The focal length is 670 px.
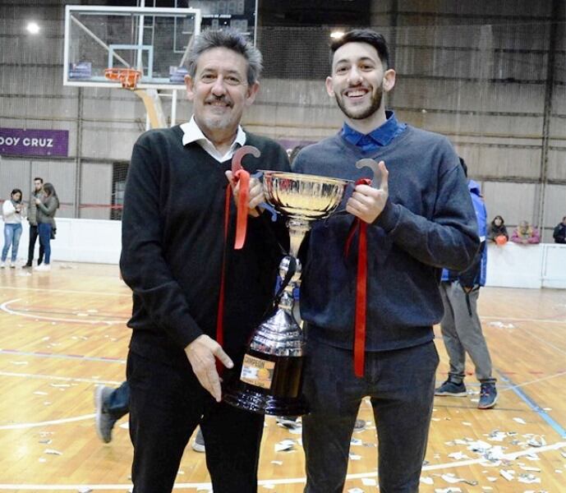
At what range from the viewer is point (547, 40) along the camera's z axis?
1606 centimetres

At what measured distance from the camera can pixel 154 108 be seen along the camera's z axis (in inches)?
388

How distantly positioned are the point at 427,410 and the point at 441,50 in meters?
15.8

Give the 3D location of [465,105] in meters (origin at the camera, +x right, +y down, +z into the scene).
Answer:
(4.46, -3.44, 16.39)

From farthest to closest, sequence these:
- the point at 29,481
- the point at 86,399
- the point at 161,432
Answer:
the point at 86,399
the point at 29,481
the point at 161,432

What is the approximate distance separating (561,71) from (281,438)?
598 inches

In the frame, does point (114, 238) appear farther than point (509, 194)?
No

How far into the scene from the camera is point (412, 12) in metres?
16.4

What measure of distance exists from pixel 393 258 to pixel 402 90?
50.8ft

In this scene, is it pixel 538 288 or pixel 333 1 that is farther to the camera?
pixel 333 1

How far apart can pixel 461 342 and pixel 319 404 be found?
9.22 ft

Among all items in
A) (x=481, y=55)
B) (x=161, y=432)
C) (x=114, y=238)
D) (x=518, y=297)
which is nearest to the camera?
(x=161, y=432)

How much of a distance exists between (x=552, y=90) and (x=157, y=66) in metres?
10.6

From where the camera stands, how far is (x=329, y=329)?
1729 millimetres

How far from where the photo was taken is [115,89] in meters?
17.1

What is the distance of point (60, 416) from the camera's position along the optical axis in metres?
3.71

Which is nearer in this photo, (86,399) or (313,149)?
(313,149)

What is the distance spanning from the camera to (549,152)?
16219 millimetres

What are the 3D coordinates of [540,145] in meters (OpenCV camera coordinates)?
(6.25, -2.44, 16.27)

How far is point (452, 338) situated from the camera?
4609mm

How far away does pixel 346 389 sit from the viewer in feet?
5.65

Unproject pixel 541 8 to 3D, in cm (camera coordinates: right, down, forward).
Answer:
(624, -573, 1617)

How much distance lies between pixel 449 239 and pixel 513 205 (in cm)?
1557
